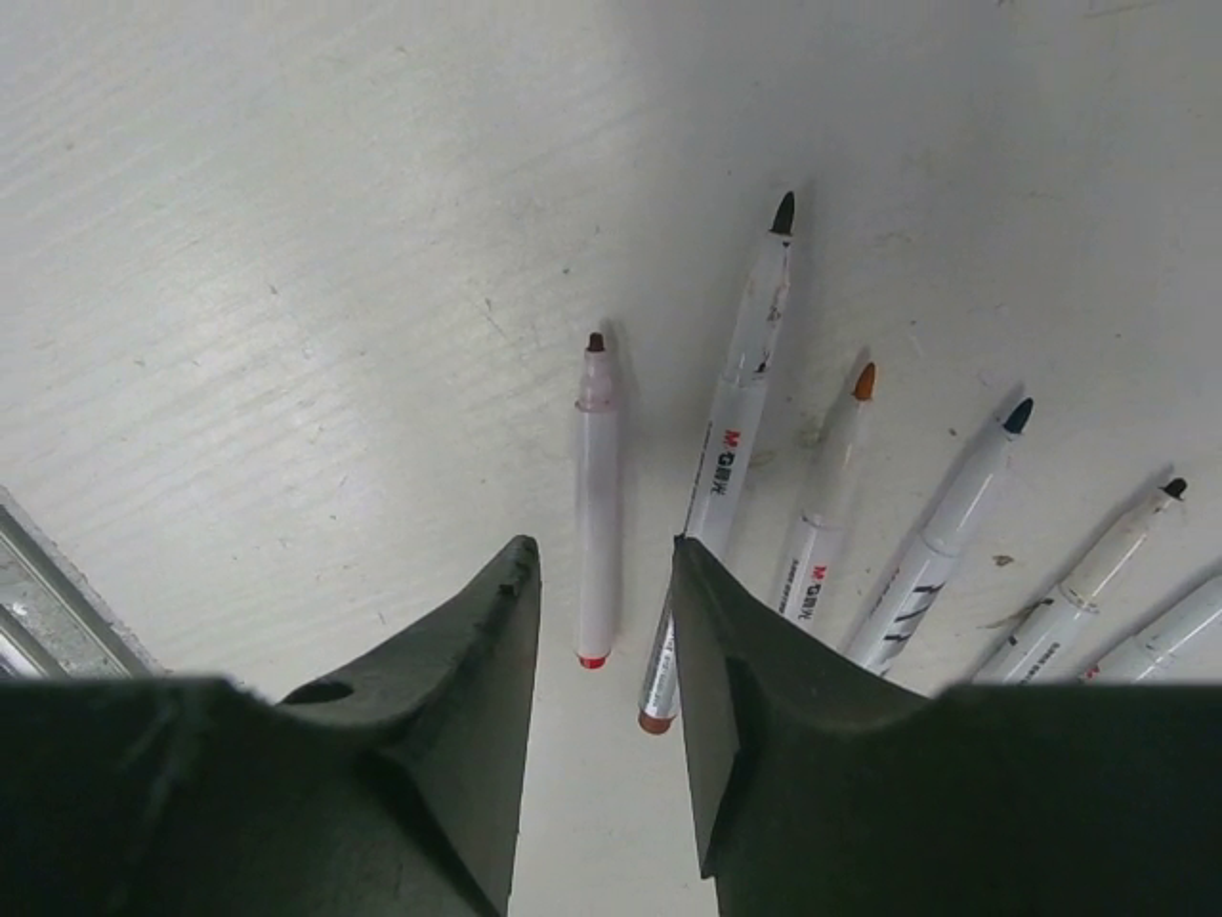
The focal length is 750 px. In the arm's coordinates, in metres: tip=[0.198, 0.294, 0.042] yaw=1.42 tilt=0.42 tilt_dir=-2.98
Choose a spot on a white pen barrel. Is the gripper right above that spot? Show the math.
White pen barrel: at (600, 587)
Where the gripper would land: (622, 492)
Offset right in the picture ≈ -0.005 m
Offset up in the picture ≈ -0.026 m
Picture right, in the arm's axes = (cos(yaw), sin(yaw)) = (cos(1.42), sin(1.42)) = (0.150, 0.989)
Picture up, in the arm's axes = (-sin(yaw), cos(yaw)) = (-0.989, 0.150)
Move = offset right · picture right + offset up · picture up = -0.005 · (0.150, 0.989) + (-0.026) · (-0.989, 0.150) = (0.025, -0.009) m
Target = tip + move = (0.198, 0.294) + (0.025, -0.009) = (0.223, 0.285) m
Length of the move = √(0.025² + (-0.009)²) = 0.027 m
Lined up (within 0.02 m)? 0.027 ≥ 0.02, so no
